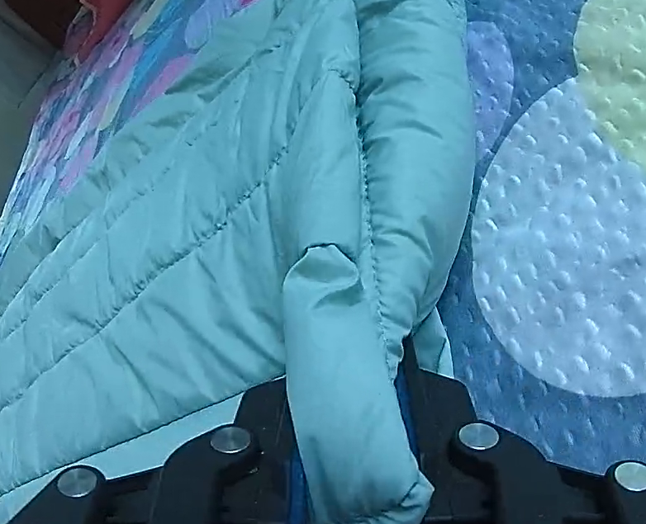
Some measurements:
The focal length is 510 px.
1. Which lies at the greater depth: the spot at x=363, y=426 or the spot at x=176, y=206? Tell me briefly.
Looks like the spot at x=176, y=206.
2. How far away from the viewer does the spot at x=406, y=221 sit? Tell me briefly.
Estimated at 12.6 centimeters.
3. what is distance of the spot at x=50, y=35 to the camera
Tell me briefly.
Roughly 149.1 centimeters from the viewpoint.
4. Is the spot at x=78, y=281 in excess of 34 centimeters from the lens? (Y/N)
N
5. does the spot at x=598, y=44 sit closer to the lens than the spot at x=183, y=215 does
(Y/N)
Y
